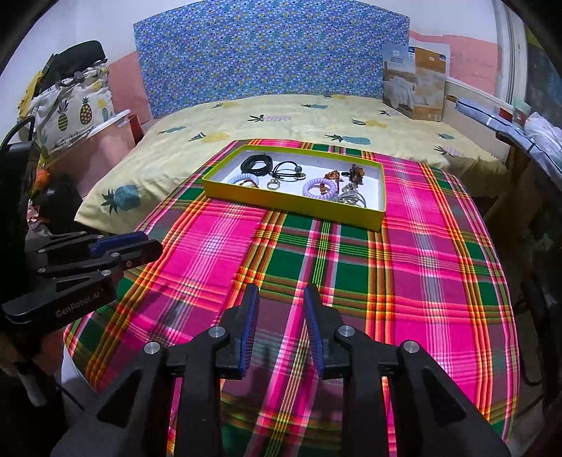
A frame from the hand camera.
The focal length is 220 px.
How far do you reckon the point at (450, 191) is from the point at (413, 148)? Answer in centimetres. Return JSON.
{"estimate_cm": 44.7}
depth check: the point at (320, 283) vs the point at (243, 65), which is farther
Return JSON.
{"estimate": "point at (243, 65)"}
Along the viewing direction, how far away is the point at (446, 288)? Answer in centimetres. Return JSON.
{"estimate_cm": 20.1}
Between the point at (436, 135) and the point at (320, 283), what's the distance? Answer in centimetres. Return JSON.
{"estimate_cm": 117.6}
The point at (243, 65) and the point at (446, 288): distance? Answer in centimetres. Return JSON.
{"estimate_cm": 153.8}
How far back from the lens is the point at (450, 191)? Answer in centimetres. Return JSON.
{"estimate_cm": 33.6}
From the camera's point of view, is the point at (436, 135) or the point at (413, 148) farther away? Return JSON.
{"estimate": "point at (436, 135)"}
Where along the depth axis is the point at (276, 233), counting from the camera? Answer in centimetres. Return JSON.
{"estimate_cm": 27.8}
